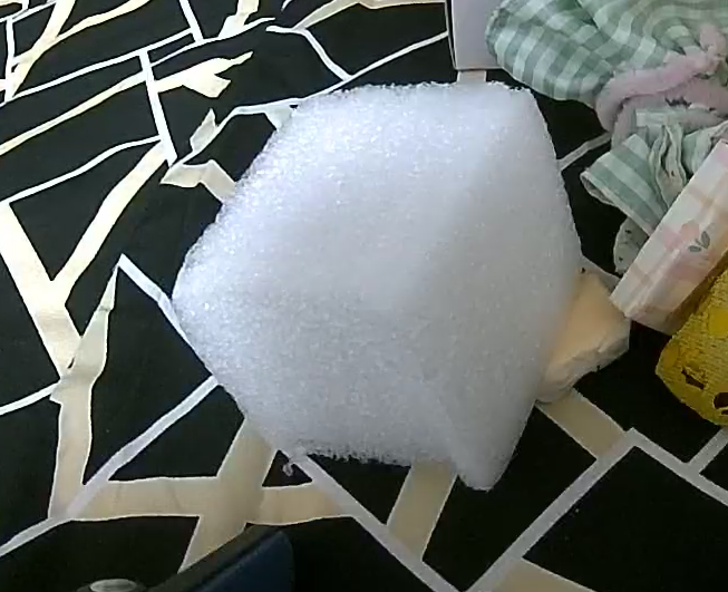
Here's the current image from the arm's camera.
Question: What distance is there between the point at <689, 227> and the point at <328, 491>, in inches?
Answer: About 3.6 in.

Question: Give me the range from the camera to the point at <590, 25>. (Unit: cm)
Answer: About 19.8 cm.

